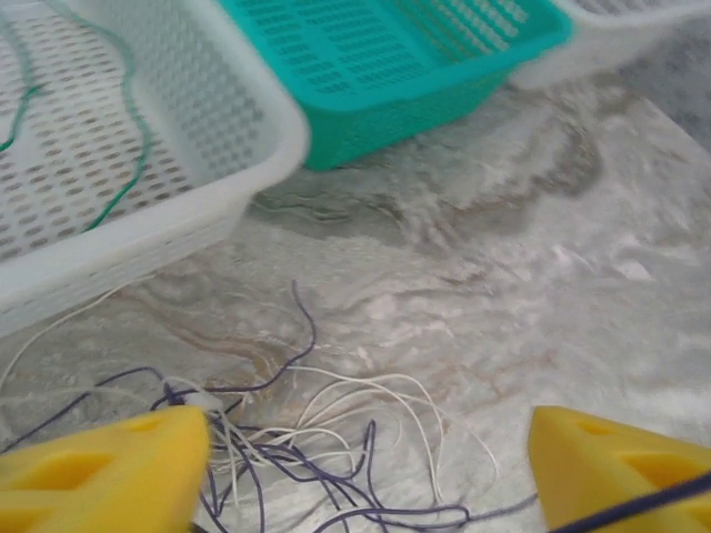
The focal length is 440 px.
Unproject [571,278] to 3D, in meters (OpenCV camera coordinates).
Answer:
(0.174, 0.009, 0.358)

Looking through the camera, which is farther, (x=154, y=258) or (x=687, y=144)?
(x=687, y=144)

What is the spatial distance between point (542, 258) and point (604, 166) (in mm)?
154

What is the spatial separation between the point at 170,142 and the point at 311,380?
0.21 meters

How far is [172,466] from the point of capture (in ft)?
0.26

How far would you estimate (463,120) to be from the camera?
16.59 inches

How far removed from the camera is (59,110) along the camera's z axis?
31.9cm

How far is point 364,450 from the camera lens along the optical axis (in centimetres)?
26.0

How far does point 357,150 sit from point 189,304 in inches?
6.70

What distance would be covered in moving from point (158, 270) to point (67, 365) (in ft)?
0.25

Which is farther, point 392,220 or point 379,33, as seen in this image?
point 379,33

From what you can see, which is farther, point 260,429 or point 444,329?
point 444,329

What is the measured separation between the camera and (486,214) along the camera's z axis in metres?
0.37

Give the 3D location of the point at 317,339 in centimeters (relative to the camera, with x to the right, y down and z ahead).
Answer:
(-2.9, 4.7, 28.7)

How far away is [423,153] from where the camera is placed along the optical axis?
389 mm

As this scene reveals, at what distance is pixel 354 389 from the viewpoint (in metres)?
0.28

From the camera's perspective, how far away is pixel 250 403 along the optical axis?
0.850 feet

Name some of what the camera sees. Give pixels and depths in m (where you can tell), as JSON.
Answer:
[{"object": "teal basket", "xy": [389, 67], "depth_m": 0.429}, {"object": "green wire", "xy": [144, 142]}, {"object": "cables", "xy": [333, 439]}]
